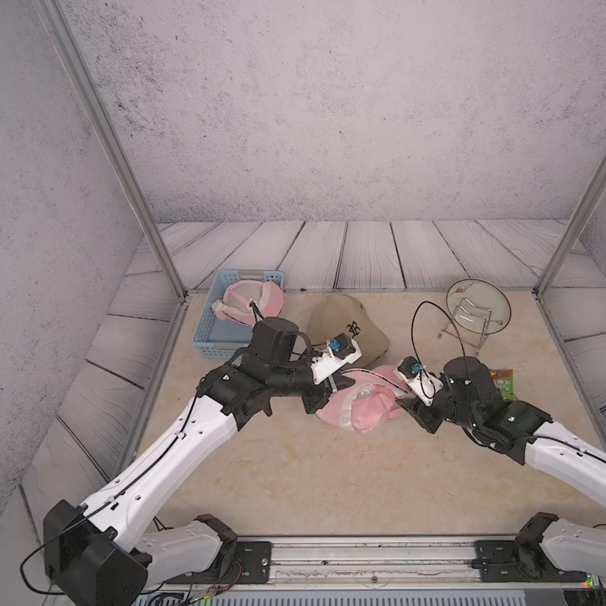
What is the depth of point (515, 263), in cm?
119.7
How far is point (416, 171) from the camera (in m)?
0.971
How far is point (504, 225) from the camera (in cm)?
109.0
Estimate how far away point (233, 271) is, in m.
1.192
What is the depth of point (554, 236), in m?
1.111
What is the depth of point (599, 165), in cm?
94.8
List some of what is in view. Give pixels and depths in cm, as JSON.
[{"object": "white ceramic plate red flowers", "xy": [478, 307], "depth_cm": 101.3}, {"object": "chrome wire plate rack", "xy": [470, 324], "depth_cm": 109.2}]
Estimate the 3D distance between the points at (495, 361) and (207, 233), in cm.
89.7
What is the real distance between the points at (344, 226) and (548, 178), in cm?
54.6
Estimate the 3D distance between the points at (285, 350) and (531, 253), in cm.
92.5
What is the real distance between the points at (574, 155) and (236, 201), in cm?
86.6
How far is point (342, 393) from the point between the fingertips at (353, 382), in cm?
3.0
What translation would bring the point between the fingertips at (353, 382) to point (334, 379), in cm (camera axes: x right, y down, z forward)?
-3.5, -1.8, -7.0
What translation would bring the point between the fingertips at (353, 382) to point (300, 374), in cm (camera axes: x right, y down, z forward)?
-8.9, -2.7, -8.9
